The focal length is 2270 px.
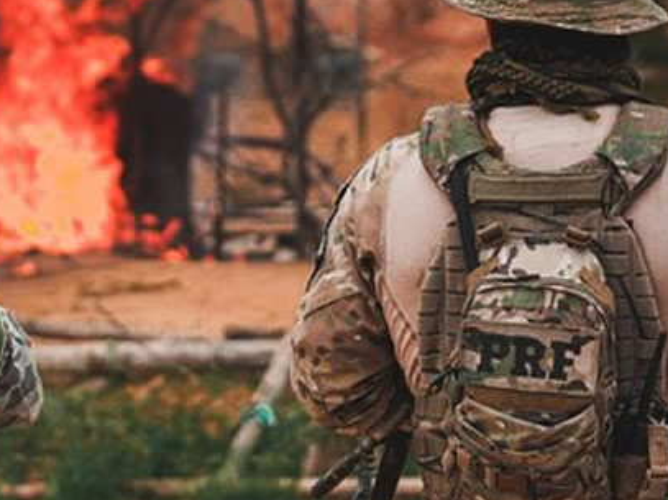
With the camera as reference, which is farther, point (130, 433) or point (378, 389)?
point (130, 433)

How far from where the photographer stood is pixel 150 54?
17.8 meters

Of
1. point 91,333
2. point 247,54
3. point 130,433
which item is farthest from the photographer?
point 247,54

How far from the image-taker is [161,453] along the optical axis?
9876 mm

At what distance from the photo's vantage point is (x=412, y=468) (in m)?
9.77

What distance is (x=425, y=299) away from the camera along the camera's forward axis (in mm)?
3582

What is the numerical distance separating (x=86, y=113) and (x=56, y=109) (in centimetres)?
24

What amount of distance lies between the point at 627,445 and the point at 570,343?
221mm

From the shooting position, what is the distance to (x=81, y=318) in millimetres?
12598

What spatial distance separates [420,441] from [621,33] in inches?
28.0

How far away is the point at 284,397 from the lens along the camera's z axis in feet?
33.7

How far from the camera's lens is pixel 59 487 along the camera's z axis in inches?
358

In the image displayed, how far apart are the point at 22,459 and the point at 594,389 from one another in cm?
678

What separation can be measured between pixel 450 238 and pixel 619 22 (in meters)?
0.42

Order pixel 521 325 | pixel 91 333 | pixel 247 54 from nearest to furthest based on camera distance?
pixel 521 325
pixel 91 333
pixel 247 54

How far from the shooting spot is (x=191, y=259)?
16.6 meters

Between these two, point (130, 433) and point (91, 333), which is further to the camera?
point (91, 333)

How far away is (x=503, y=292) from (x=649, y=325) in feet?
0.80

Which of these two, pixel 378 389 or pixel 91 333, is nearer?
pixel 378 389

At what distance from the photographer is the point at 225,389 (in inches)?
432

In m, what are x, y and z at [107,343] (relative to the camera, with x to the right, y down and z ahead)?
(-1.13, 0.47, 11.36)

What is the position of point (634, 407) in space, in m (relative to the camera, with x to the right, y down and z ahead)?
(0.46, 0.24, 3.53)

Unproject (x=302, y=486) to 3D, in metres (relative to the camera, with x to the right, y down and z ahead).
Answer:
(-0.13, 0.97, 9.37)
